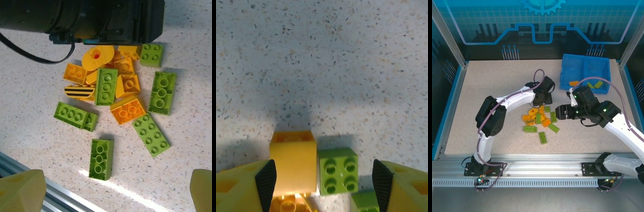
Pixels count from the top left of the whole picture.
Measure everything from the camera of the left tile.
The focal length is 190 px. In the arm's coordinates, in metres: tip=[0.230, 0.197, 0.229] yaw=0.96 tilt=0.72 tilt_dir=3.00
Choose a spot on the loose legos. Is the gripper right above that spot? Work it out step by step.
Loose legos: pixel (119, 95)
Going straight down, the gripper lands at: (170, 151)
Gap right in the picture ≈ -0.073 m
Gap up in the picture ≈ 0.089 m
Picture right, in the arm's axes = (cos(yaw), sin(yaw)) = (cos(0.96), sin(0.96)) = (0.574, 0.819)
Picture up, in the arm's axes = (-sin(yaw), cos(yaw)) = (-0.819, 0.574)
Move = gap right × picture right + gap up × picture up = -0.073 × (0.574, 0.819) + 0.089 × (-0.819, 0.574) = (-0.115, -0.009) m
Target = tip + move = (0.230, 0.197) + (-0.115, -0.009) = (0.115, 0.188) m
Distance to move = √((-0.115)² + (-0.009)²) = 0.115 m
Lined up (within 0.02 m)? 0.115 ≥ 0.02, so no
